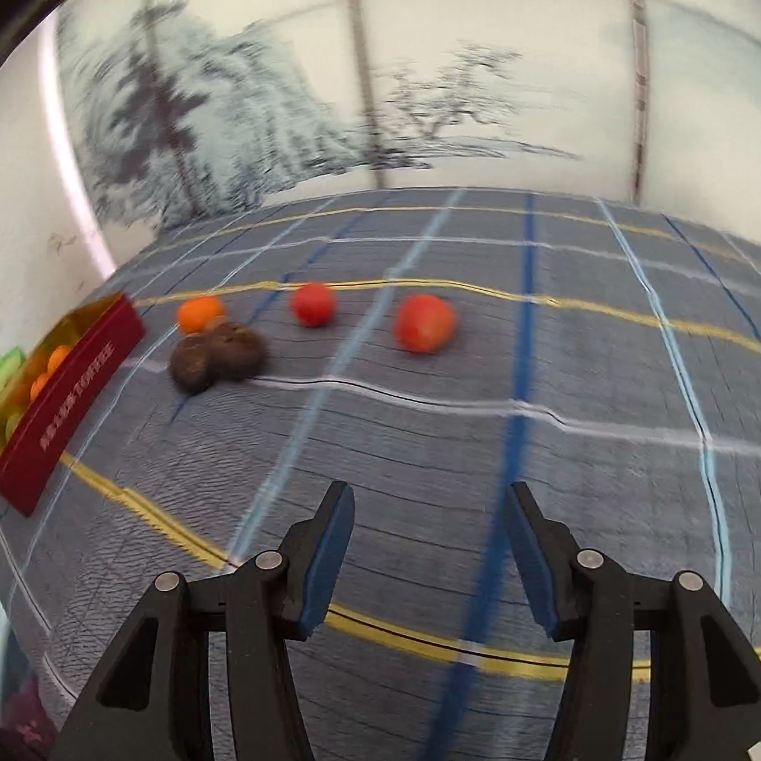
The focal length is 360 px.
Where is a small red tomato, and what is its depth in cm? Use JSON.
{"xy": [424, 328], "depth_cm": 19.7}
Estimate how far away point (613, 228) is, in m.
0.35
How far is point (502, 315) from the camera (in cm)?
23.2
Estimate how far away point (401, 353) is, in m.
0.21
